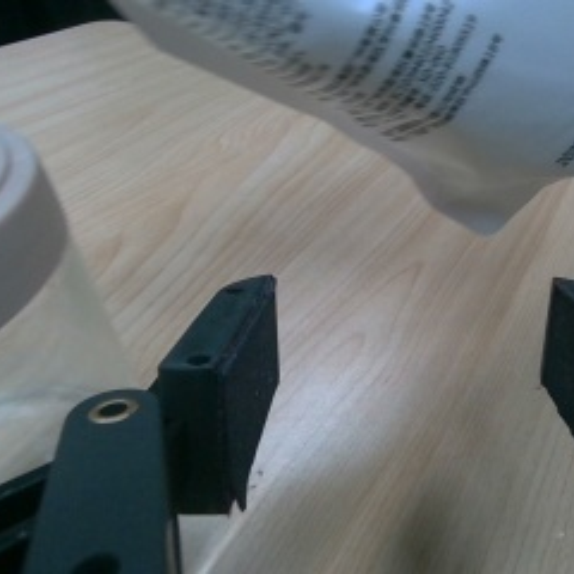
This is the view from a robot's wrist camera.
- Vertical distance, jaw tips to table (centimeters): 5.9
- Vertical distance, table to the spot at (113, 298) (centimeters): 0.0
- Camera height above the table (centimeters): 13.9
